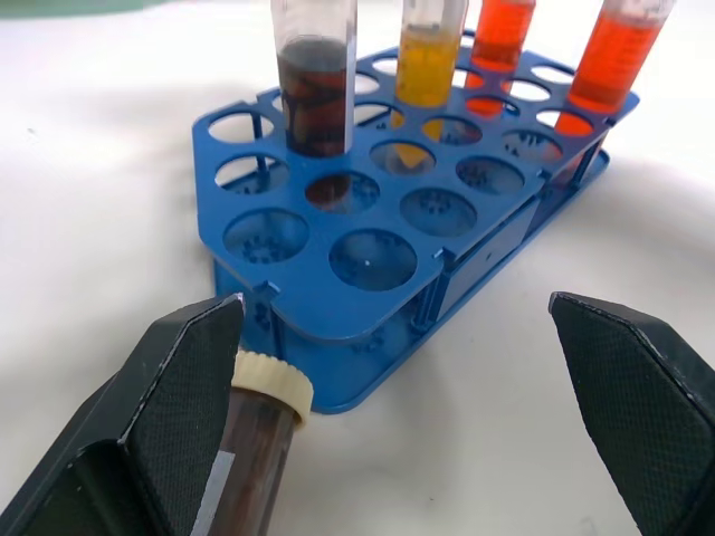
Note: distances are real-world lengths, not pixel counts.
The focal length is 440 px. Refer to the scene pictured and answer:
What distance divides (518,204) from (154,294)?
15.0 centimetres

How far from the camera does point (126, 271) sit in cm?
18.8

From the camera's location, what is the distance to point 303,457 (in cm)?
14.1

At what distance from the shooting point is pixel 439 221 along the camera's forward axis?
16.4 cm

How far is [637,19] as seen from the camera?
197 mm

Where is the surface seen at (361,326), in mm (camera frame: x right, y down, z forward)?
(1, 15, 122)

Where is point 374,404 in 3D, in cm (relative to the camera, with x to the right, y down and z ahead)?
(0.7, 4.7, 15.5)

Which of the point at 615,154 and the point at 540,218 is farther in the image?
the point at 615,154

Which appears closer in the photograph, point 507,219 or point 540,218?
point 507,219

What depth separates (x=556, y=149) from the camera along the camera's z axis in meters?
0.202

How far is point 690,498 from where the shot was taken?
6.2 cm

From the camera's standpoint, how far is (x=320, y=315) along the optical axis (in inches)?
4.88

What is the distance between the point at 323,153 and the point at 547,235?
124 mm

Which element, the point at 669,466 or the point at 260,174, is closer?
the point at 669,466

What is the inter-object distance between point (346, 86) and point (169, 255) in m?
0.106

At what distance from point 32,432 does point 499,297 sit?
0.179 m

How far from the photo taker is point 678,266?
0.215 metres

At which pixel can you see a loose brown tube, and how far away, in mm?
(254, 447), 112 mm
